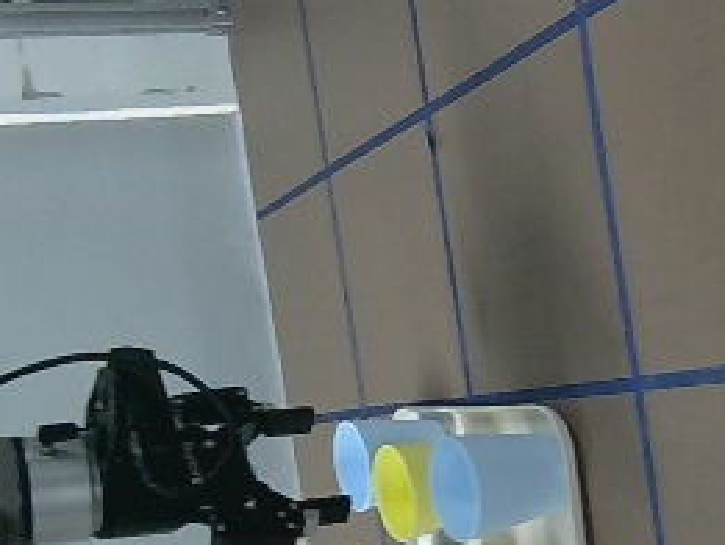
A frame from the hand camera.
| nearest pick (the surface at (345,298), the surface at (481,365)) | the surface at (481,365) |
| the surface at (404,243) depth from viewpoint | 1.135m |
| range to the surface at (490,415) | 1.002m |
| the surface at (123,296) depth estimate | 2.702m |
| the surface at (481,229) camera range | 1.002m |
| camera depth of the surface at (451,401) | 1.077m |
